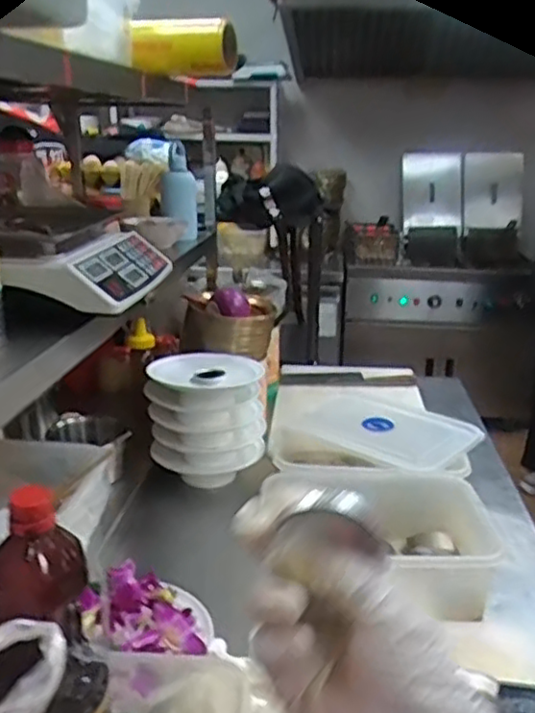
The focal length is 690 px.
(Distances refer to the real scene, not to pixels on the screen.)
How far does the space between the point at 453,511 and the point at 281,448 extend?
1.164 feet

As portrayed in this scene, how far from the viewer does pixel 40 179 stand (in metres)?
1.364

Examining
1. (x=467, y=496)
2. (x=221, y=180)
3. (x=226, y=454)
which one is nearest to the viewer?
(x=467, y=496)

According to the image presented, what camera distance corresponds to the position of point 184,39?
1146 millimetres

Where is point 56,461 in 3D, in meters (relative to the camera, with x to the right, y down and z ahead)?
(-0.317, 0.157, 1.043)

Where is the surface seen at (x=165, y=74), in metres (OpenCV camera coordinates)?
(-0.185, -0.513, 1.237)

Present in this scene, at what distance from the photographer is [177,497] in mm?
1202

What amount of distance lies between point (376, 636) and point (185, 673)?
479 mm

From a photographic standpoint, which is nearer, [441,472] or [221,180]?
[441,472]

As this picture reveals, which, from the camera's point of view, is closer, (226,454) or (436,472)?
(436,472)

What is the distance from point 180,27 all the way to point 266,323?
0.580 m

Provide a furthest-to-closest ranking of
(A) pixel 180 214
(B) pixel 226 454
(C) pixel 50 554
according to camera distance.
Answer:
(A) pixel 180 214 > (B) pixel 226 454 > (C) pixel 50 554

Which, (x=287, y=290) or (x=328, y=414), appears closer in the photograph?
(x=328, y=414)

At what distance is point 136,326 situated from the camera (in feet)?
4.599

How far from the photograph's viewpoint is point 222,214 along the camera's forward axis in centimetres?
182.0

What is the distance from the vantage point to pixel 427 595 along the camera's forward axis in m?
0.859

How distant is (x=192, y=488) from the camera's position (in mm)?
1229

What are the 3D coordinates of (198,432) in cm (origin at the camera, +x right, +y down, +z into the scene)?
(-12.1, 13.3, 120.9)

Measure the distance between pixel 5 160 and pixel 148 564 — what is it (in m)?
0.759

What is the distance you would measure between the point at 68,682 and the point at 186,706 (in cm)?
16.8

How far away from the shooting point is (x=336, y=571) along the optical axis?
0.299 meters

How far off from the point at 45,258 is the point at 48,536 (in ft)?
1.450

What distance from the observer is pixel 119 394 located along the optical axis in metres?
1.602
